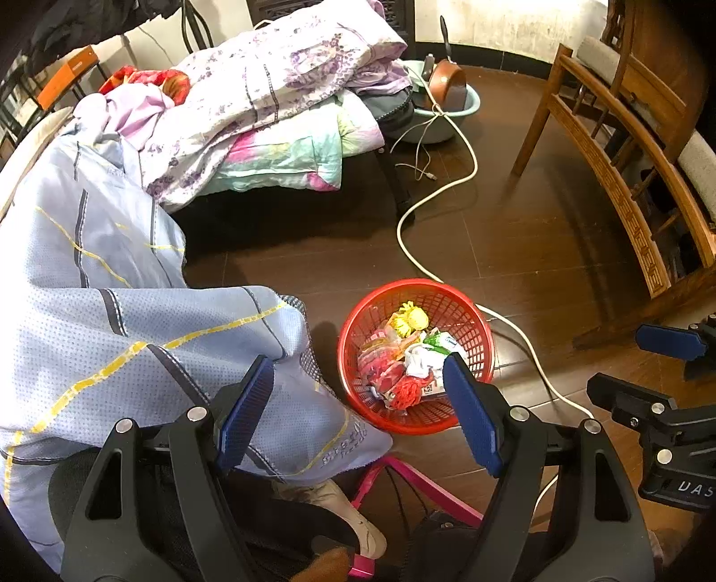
[request] distance from camera to the surface at [225, 295]? (Unit: meters) Just the number.
[reply] 0.214
[request] distance from camera to the surface at [432, 113]? (Unit: meters) Just the number.
[reply] 0.560
[request] distance from camera to the surface at [287, 127]? (Unit: meters) Just the number.
[reply] 0.347
[request] distance from camera to the surface at [470, 78]? (Unit: meters) Just the number.
[reply] 0.946
[request] distance from camera to the surface at [266, 208]? (Unit: meters) Just the number.
[reply] 0.686
